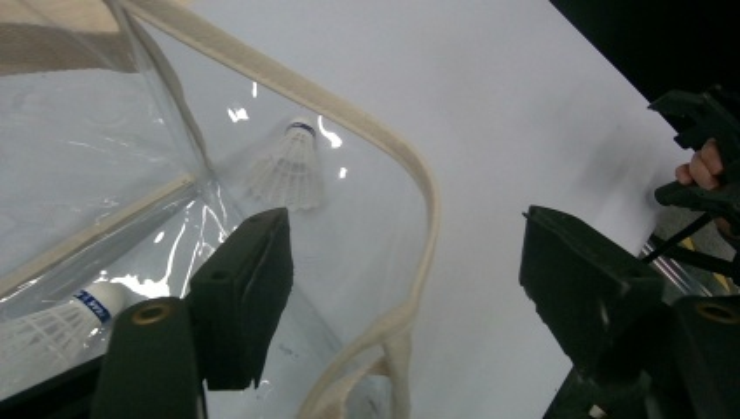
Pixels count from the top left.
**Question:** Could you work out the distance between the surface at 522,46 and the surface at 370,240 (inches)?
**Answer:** 13.0 inches

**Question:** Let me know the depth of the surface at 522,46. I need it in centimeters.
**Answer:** 47.4 centimeters

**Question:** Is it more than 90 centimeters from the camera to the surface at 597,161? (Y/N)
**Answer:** N

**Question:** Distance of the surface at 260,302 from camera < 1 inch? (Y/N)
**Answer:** N

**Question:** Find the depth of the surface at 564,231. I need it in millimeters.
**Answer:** 85 millimeters

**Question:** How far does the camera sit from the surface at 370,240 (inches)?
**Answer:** 13.2 inches

